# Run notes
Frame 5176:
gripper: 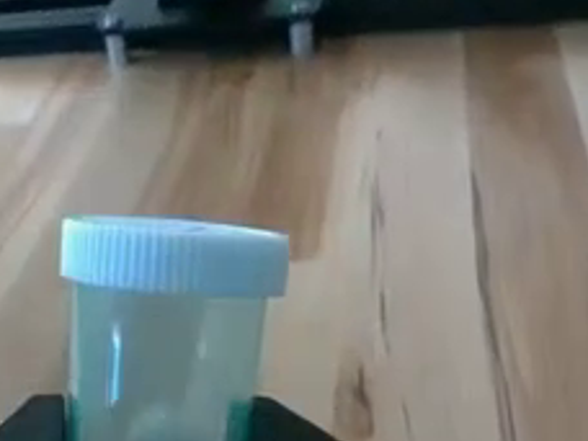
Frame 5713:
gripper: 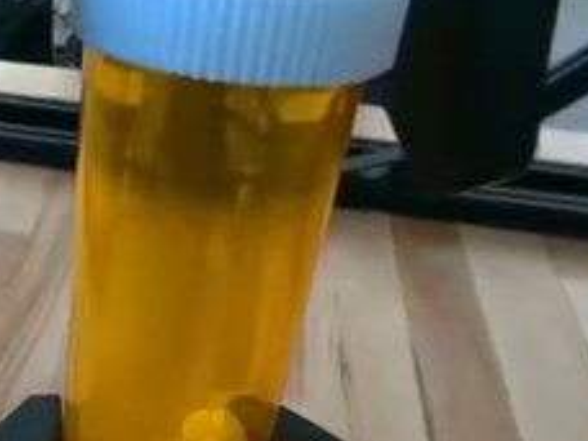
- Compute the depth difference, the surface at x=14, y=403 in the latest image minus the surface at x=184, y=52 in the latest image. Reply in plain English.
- by 301 millimeters
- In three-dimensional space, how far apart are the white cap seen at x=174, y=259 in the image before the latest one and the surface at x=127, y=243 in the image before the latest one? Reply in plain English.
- 5 millimeters or so.
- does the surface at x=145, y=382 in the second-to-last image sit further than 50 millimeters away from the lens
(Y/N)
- Y
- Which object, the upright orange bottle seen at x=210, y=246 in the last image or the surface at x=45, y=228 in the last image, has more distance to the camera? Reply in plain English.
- Farther: the surface at x=45, y=228 in the last image
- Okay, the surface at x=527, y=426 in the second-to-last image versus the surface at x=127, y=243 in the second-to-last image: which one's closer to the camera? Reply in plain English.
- The surface at x=127, y=243 in the second-to-last image is the nearer one.
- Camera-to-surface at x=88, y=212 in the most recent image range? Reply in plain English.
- 79 millimeters, roughly.
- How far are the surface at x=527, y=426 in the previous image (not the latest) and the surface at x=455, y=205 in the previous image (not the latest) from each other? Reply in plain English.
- 116 millimeters
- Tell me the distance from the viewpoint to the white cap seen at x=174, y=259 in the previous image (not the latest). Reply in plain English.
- 87 millimeters.
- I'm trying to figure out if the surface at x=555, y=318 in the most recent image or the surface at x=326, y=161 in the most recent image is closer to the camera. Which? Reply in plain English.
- Should be the surface at x=326, y=161 in the most recent image.
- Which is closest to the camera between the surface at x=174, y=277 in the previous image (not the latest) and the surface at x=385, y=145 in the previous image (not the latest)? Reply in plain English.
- I'd say the surface at x=174, y=277 in the previous image (not the latest).
